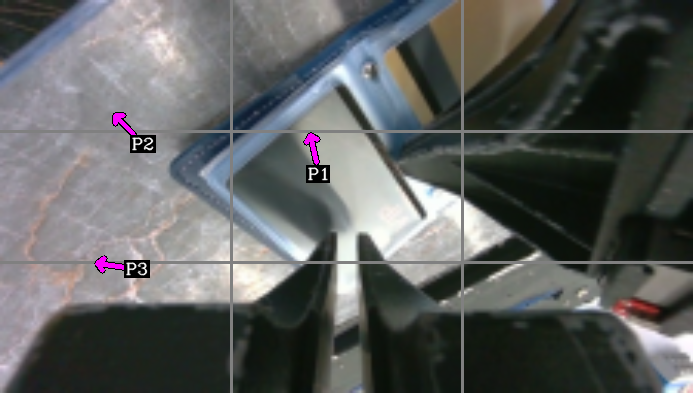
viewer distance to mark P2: 11.8cm
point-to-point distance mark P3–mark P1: 11.4cm
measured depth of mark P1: 12.6cm
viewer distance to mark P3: 15.5cm
